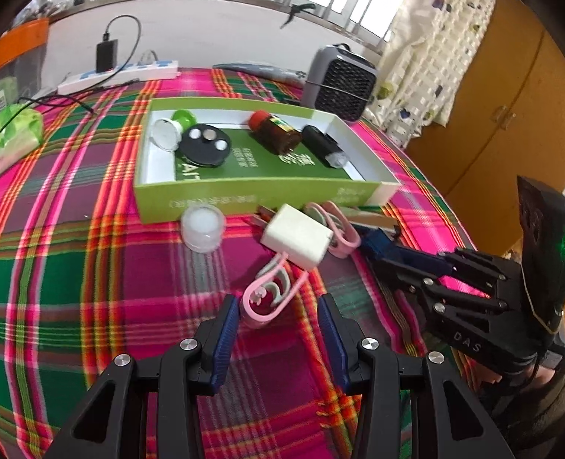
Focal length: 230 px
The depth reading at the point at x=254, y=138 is 23.9cm.
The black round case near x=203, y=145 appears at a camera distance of 18.0cm.
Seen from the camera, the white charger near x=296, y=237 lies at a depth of 14.5cm.
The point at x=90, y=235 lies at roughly 11.5cm from the camera.
